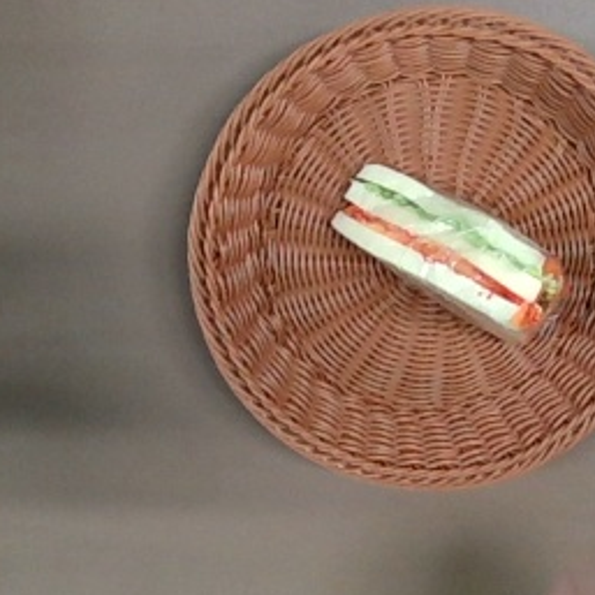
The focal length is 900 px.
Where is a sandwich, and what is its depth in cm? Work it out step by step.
Location: (450, 244)
Edges: (423, 286), (473, 209)
Apparent size = √((473 − 423)² + (286 − 209)²) = 92 px
True size ≈ 5.1 cm
Depth = focal length × true size / apparent size = 900 × 5.1 / 92 = 49.9 cm
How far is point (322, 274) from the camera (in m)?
0.58
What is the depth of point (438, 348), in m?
0.60
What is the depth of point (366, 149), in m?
0.56
